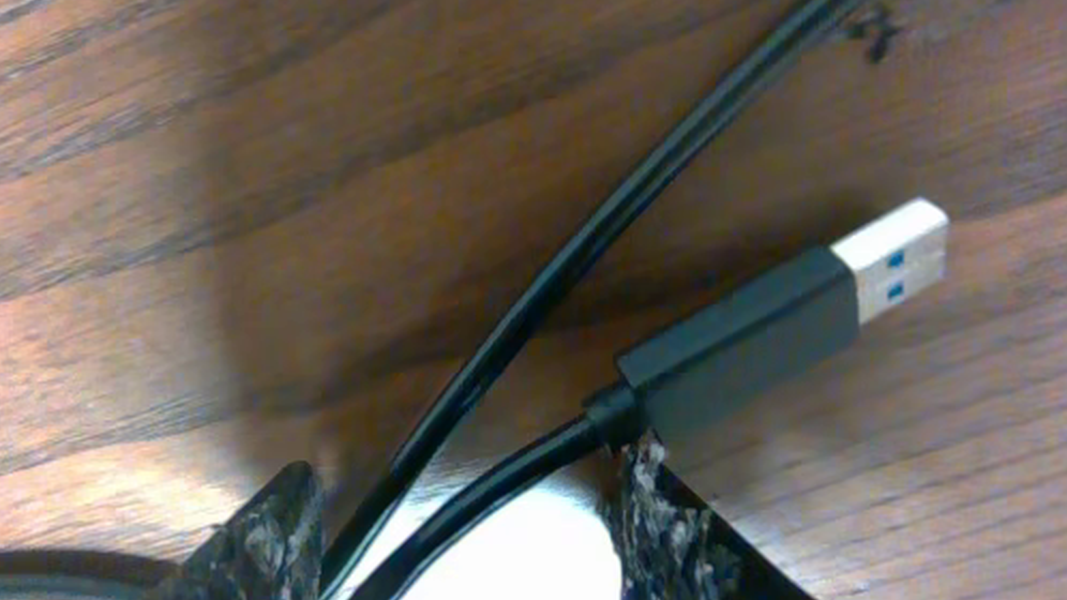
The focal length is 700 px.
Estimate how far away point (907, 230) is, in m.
0.08
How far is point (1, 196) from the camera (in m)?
0.10
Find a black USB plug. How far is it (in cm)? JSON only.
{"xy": [785, 322], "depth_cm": 8.4}
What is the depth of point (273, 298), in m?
0.10
